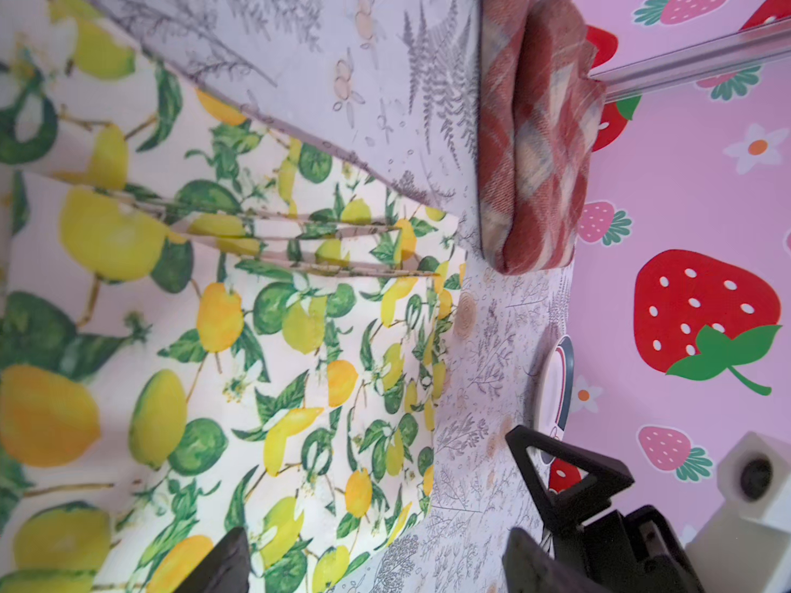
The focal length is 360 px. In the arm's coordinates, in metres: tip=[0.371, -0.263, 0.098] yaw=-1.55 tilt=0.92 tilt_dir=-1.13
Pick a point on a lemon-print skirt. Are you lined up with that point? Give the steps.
Lemon-print skirt: pixel (179, 300)
Spot straight below the gripper: (243, 472)
Offset right in the picture ≈ -0.020 m
Offset up in the picture ≈ 0.059 m
Picture right, in the arm's axes = (cos(yaw), sin(yaw)) = (cos(-1.55), sin(-1.55)) = (0.021, -1.000)
Picture up, in the arm's axes = (-sin(yaw), cos(yaw)) = (1.000, 0.021)
Move = offset right × picture right + offset up × picture up = -0.020 × (0.021, -1.000) + 0.059 × (1.000, 0.021) = (0.059, 0.021) m
Target = tip + move = (0.371, -0.263) + (0.059, 0.021) = (0.430, -0.242) m
Length of the move = √(0.059² + 0.021²) = 0.063 m
Lined up (within 0.02 m)? 0.063 ≥ 0.02, so no
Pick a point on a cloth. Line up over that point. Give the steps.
Cloth: pixel (539, 92)
Spot straight below the gripper: (243, 472)
Offset right in the picture ≈ 0.249 m
Offset up in the picture ≈ 0.204 m
Picture right, in the arm's axes = (cos(yaw), sin(yaw)) = (cos(-1.55), sin(-1.55)) = (0.021, -1.000)
Picture up, in the arm's axes = (-sin(yaw), cos(yaw)) = (1.000, 0.021)
Move = offset right × picture right + offset up × picture up = 0.249 × (0.021, -1.000) + 0.204 × (1.000, 0.021) = (0.209, -0.245) m
Target = tip + move = (0.371, -0.263) + (0.209, -0.245) = (0.580, -0.508) m
Length of the move = √(0.209² + (-0.245)²) = 0.322 m
Lined up before the move (within 0.02 m)? 0.322 ≥ 0.02, so no
